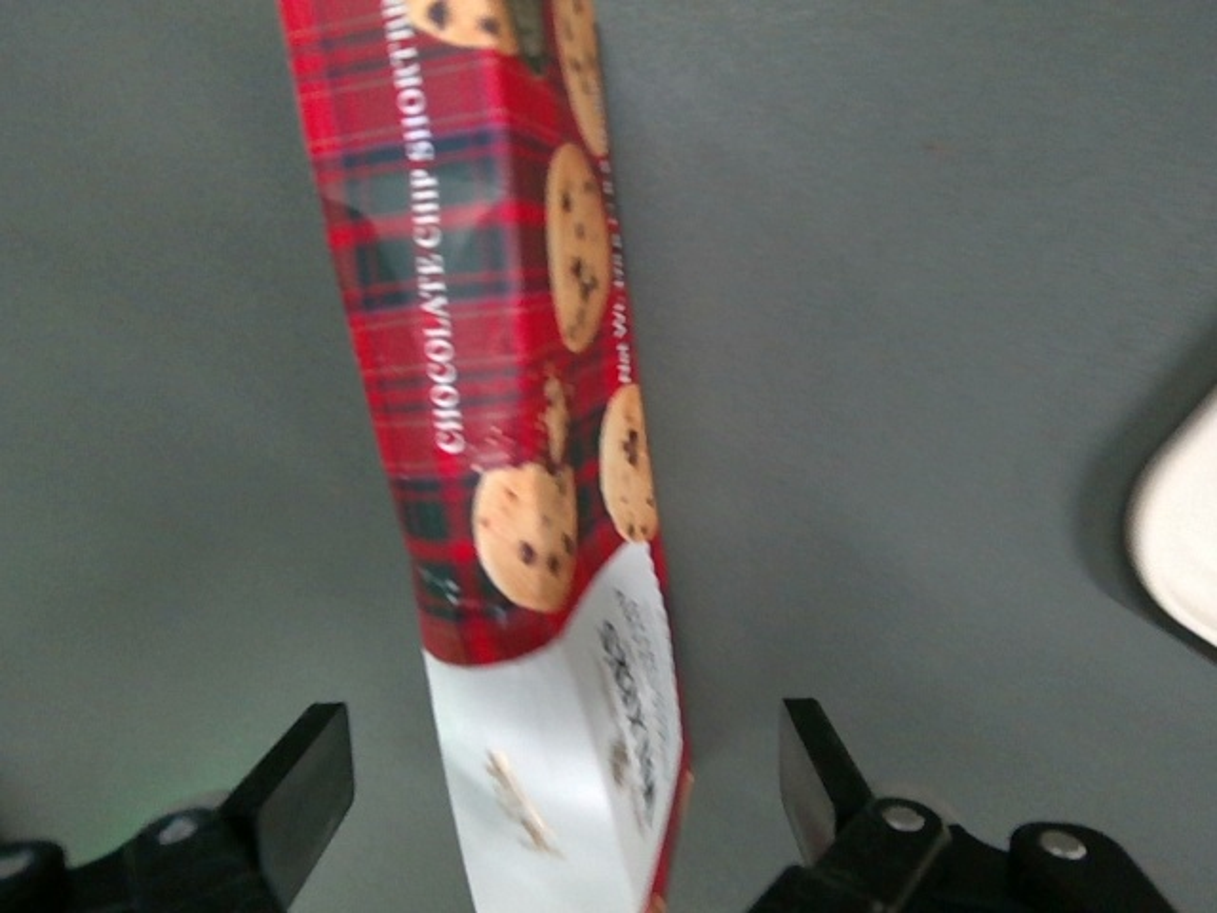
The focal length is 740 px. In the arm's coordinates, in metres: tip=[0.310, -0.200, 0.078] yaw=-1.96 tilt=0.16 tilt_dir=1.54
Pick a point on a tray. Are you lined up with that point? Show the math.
Tray: pixel (1183, 524)
Spot straight below the gripper: (559, 702)
Error right in the picture ≈ 0.161 m
Error up in the picture ≈ 0.026 m
Picture right, in the arm's axes = (cos(yaw), sin(yaw)) = (cos(-1.96), sin(-1.96)) = (-0.379, -0.925)
Picture up, in the arm's axes = (-sin(yaw), cos(yaw)) = (0.925, -0.379)
Move = error right * picture right + error up * picture up = 0.161 * (-0.379, -0.925) + 0.026 * (0.925, -0.379) = (-0.037, -0.159) m
Target = tip + move = (0.310, -0.200) + (-0.037, -0.159) = (0.273, -0.359) m
Distance to move = sqrt((-0.037)^2 + (-0.159)^2) = 0.163 m
Lined up (within 0.02 m)? 0.163 >= 0.02, so no
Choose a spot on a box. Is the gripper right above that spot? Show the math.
Box: pixel (506, 364)
Spot straight below the gripper: (559, 702)
Error right in the picture ≈ -0.006 m
Error up in the picture ≈ 0.075 m
Picture right, in the arm's axes = (cos(yaw), sin(yaw)) = (cos(-1.96), sin(-1.96)) = (-0.379, -0.925)
Picture up, in the arm's axes = (-sin(yaw), cos(yaw)) = (0.925, -0.379)
Move = error right * picture right + error up * picture up = -0.006 * (-0.379, -0.925) + 0.075 * (0.925, -0.379) = (0.072, -0.023) m
Target = tip + move = (0.310, -0.200) + (0.072, -0.023) = (0.382, -0.223) m
Distance to move = sqrt(0.072^2 + (-0.023)^2) = 0.076 m
Lined up (within 0.02 m)? 0.076 >= 0.02, so no
